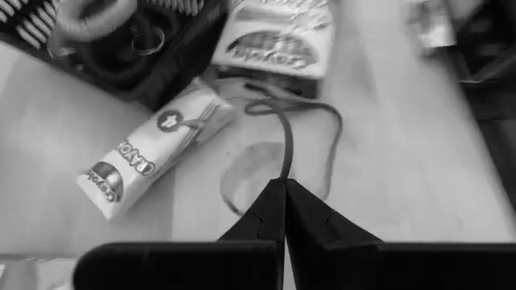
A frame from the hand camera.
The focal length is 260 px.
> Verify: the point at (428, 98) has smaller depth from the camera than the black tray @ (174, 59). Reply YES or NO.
NO.
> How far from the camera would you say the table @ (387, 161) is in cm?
About 16.4 cm.
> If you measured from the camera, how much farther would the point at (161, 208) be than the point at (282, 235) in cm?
Roughly 9.7 cm farther from the camera.
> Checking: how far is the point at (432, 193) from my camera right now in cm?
The point at (432, 193) sits about 15.5 cm away.
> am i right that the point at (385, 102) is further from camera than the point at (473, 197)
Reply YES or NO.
YES.
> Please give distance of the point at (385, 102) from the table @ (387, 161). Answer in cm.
approx 4.3 cm
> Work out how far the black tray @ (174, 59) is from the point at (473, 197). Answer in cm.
Approximately 19.1 cm.
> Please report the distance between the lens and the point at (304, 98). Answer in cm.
Around 17.3 cm.
